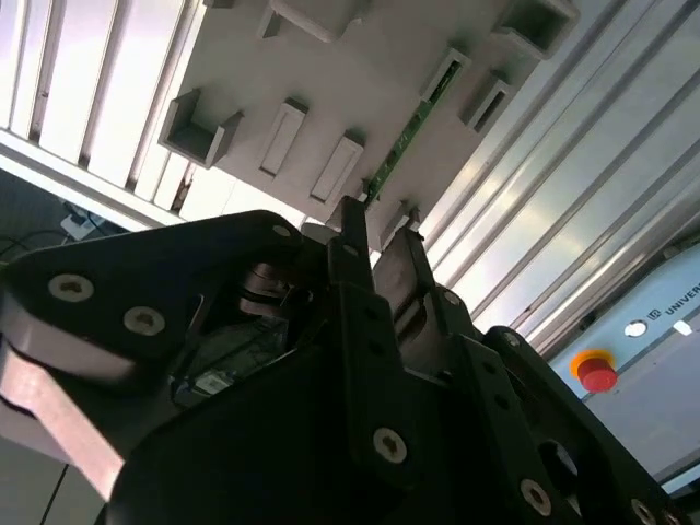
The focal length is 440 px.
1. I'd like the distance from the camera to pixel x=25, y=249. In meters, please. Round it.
1.39 m
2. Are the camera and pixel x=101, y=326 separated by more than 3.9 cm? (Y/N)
Y
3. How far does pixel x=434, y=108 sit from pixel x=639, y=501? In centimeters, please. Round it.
27 cm
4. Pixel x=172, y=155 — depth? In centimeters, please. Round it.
34 cm
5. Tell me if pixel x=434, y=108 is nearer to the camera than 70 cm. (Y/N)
Y
